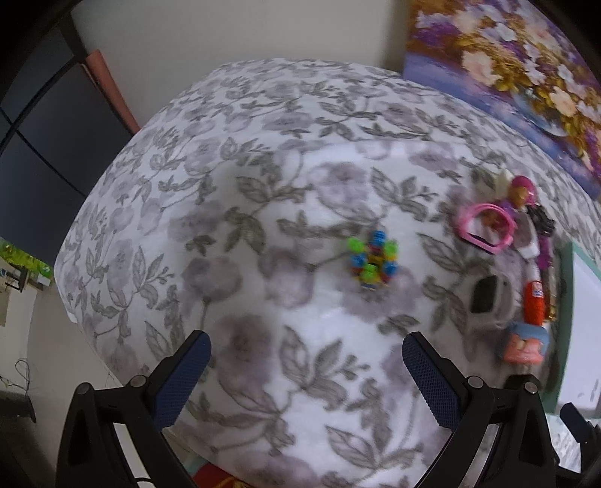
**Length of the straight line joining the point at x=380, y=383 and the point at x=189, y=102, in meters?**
0.584 m

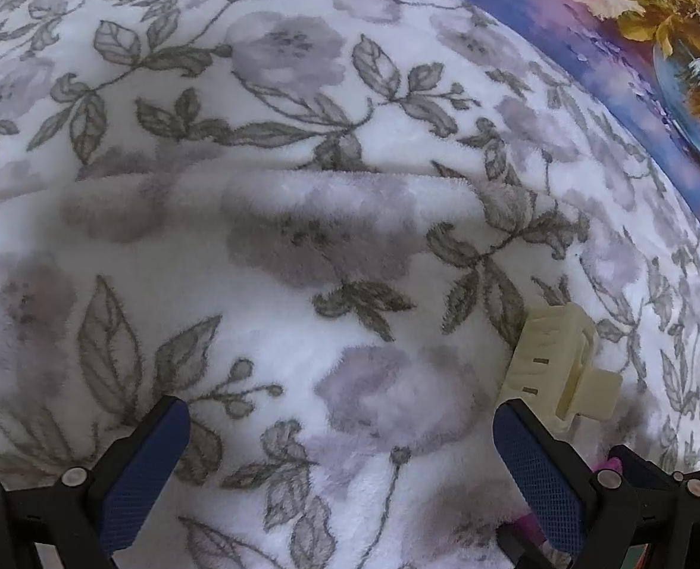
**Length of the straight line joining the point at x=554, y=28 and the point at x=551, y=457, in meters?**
0.301 m

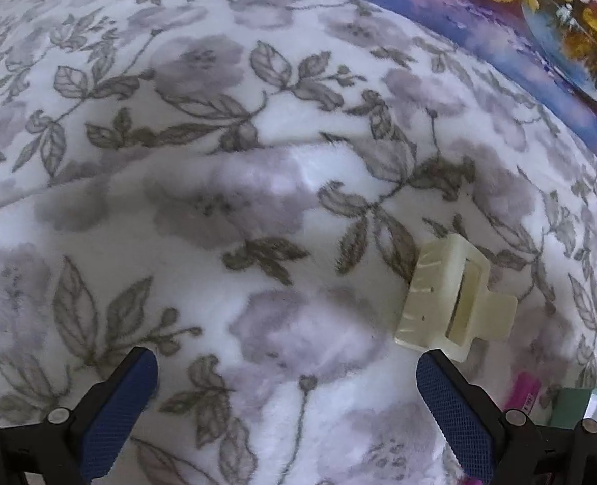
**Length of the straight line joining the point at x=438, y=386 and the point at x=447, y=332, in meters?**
0.036 m

